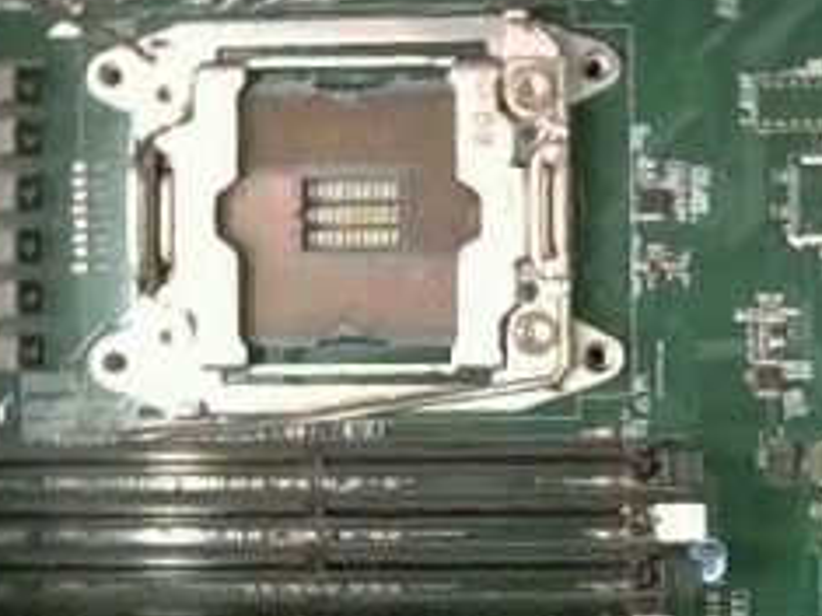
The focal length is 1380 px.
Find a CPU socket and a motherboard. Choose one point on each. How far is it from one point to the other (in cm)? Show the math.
CPU socket: pixel (348, 183), depth: about 26.6 cm
Motherboard: pixel (264, 288), depth: about 26.6 cm
Difference in the image plane: about 2.6 cm
Depth difference = 26.6 - 26.6 = 0.0 cm
Straight-line distance = sqrt(difference in the image plane^2 + depth difference^2) = sqrt(2.6^2 + 0.0^2) = 2.6 cm
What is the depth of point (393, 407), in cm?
26.7
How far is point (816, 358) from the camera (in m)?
0.27
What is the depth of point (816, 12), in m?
0.27
